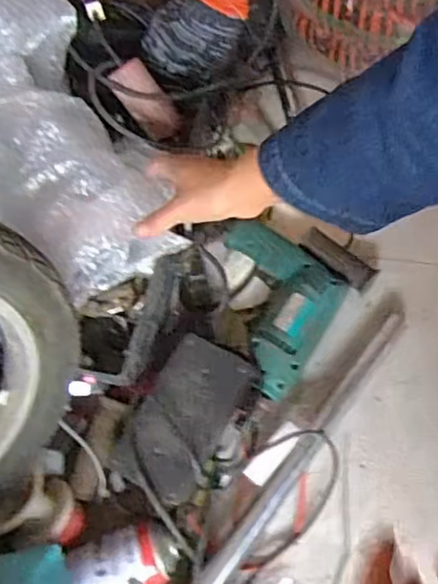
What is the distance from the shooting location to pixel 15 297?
0.50 m

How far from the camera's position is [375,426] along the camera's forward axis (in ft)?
2.22

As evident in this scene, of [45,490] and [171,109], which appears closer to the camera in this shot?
[45,490]

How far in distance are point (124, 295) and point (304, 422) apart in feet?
0.80

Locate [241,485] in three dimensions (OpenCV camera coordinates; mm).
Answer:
(29, 213, 659)

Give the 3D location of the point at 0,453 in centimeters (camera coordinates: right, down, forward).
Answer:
(-19.2, 14.7, 57.8)

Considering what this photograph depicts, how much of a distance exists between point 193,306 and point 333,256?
0.18m

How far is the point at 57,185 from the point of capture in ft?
2.00

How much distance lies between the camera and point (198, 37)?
743 mm

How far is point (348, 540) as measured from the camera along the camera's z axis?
25.42 inches

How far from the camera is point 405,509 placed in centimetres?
64.4

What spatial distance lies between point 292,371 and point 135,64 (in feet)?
1.32

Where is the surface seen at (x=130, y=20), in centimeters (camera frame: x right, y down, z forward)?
(-11.6, -37.4, 84.1)

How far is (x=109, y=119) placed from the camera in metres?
0.67

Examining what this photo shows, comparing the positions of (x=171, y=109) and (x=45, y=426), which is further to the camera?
(x=171, y=109)

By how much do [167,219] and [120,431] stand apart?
257mm

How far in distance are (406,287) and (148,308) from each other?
0.32 meters

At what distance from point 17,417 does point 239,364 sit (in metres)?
0.22

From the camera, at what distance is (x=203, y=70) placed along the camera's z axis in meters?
0.77

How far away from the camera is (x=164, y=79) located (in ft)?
2.51

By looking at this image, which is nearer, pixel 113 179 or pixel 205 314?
pixel 113 179
